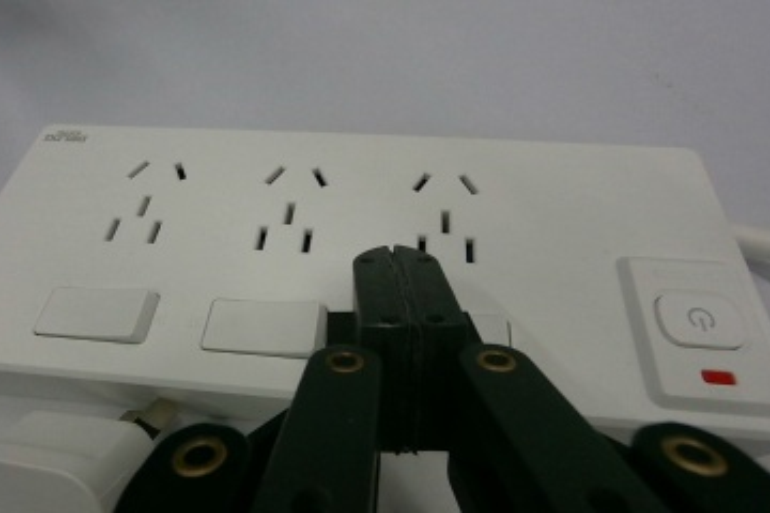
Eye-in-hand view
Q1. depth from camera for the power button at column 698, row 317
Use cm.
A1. 10.7 cm

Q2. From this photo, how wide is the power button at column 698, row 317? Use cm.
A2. 1.9 cm

